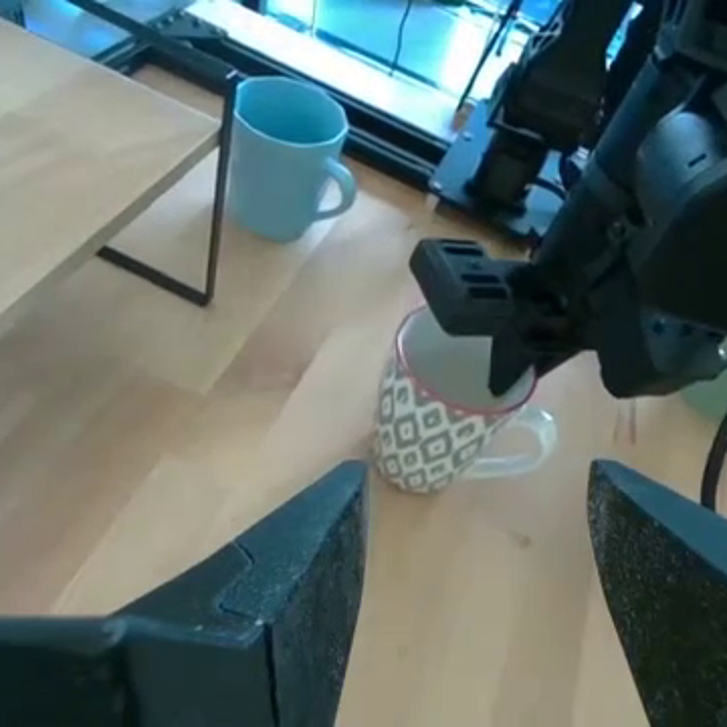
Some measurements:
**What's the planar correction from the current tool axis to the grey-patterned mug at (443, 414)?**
0.4 cm right / 8.9 cm down

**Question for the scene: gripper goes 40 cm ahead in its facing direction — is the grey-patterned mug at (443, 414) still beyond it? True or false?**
false

